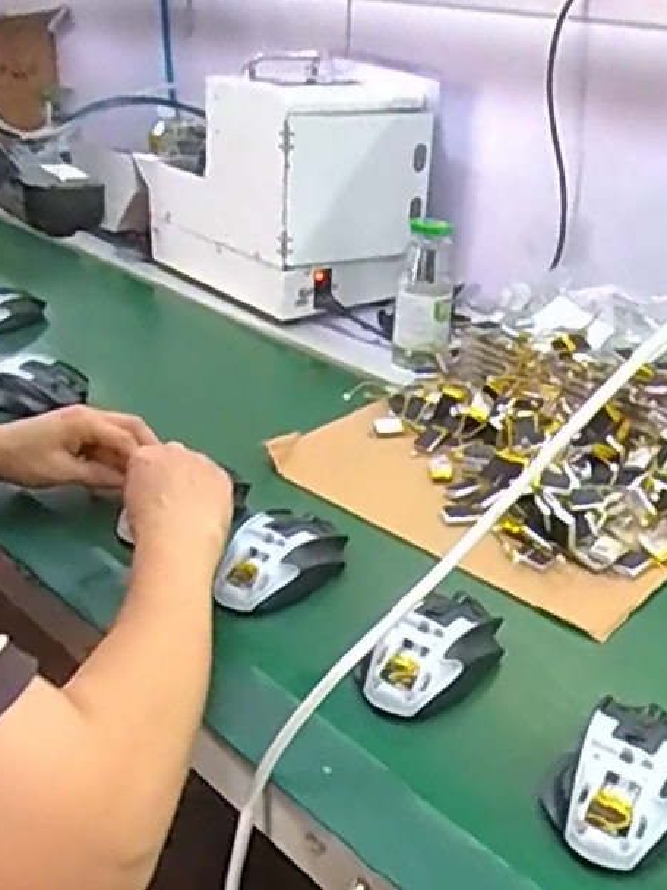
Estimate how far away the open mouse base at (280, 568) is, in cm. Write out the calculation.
Edge pixels: (220, 562), (345, 562)
Actual size: about 9.4 cm
Size in pixels = 345 - 220 = 125 px
Focal length: about 930 px
Distance from the camera = focal length * actual size / size in pixels = 930 * 9.4 / 125 = 69.9 cm
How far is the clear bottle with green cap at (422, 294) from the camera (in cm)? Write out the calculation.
Edge pixels: (432, 218), (416, 372)
Actual size: about 17.1 cm
Size in pixels = sqrt((432 - 416)^2 + (372 - 218)^2) = 155 px
Distance from the camera = focal length * actual size / size in pixels = 930 * 17.1 / 155 = 102.6 cm
